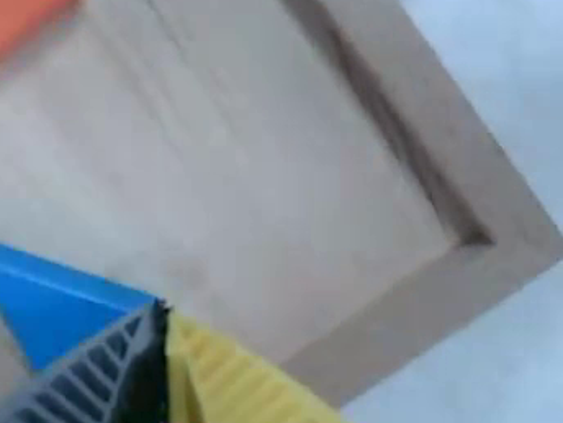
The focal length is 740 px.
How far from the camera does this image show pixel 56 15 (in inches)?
4.78

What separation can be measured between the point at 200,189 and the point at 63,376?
0.044 m

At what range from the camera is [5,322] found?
13.5 centimetres

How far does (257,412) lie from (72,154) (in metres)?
0.057

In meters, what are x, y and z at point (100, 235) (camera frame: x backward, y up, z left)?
(-0.134, -0.004, 0.033)

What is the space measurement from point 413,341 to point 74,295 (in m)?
0.062

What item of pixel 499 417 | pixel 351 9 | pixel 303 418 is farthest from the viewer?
pixel 499 417

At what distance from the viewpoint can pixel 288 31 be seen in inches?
5.03

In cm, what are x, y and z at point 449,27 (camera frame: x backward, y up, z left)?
(-13.1, 3.2, -2.9)

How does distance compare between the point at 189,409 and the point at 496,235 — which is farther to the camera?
the point at 496,235

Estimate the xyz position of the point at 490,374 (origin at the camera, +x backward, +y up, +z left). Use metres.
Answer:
(-0.149, -0.031, -0.040)

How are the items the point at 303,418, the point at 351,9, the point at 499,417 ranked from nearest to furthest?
the point at 303,418
the point at 351,9
the point at 499,417

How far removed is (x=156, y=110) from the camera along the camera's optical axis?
0.423ft

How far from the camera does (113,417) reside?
0.098 m

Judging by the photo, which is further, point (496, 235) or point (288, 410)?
point (496, 235)

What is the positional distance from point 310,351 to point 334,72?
53mm

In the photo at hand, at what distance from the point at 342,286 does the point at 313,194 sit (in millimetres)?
19

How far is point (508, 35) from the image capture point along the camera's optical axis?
13.3 centimetres

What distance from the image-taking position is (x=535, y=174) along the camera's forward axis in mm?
139

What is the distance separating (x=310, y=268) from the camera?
0.139 meters

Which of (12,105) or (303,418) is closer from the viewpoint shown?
(303,418)

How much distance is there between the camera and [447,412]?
0.492 ft

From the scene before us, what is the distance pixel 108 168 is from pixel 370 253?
0.166 ft
